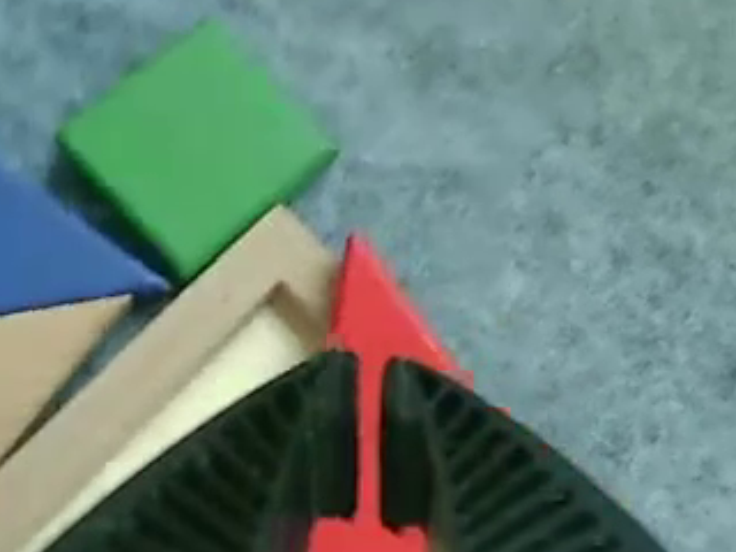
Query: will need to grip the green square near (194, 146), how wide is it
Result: roughly 34 millimetres
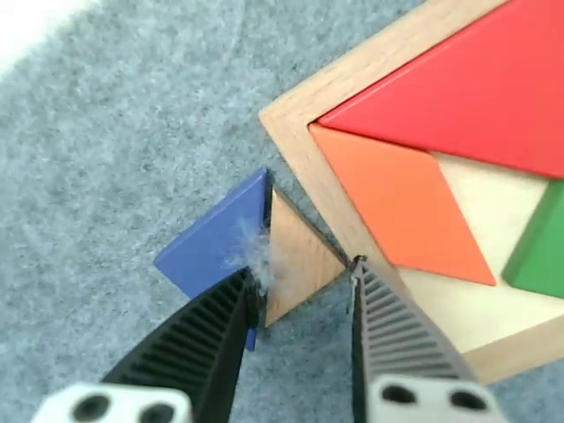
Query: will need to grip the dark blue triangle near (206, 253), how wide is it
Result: roughly 17 millimetres
